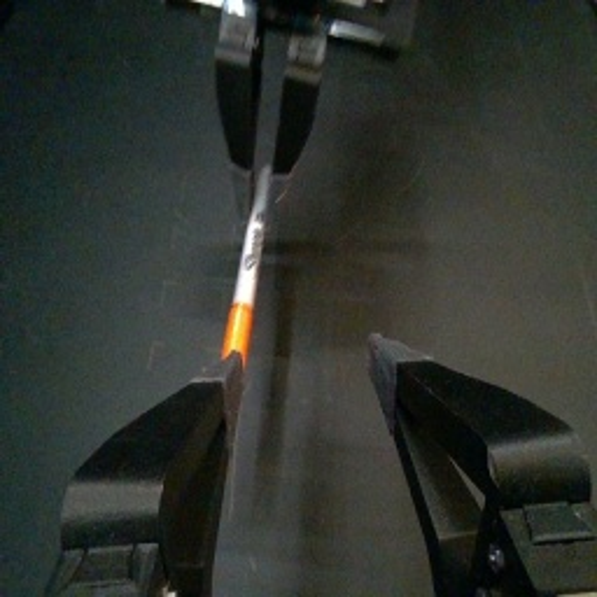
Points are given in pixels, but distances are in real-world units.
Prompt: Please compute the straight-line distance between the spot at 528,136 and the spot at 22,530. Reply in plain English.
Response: It's about 48.4 cm.

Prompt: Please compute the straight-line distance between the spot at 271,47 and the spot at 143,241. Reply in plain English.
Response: It's about 22.9 cm.

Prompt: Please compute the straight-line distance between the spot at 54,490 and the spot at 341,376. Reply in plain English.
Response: It's about 20.9 cm.

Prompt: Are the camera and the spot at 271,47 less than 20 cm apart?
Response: no

